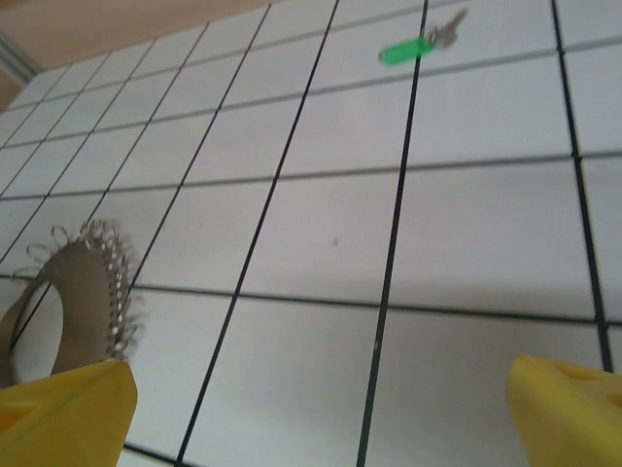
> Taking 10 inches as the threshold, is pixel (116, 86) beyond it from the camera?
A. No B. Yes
B. Yes
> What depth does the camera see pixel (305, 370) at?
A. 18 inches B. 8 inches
B. 8 inches
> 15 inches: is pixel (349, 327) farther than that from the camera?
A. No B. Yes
A. No
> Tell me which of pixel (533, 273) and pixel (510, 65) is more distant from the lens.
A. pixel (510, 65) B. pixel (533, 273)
A. pixel (510, 65)
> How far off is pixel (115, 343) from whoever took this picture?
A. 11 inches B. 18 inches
A. 11 inches
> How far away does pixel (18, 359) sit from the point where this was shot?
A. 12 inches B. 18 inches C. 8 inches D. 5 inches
A. 12 inches
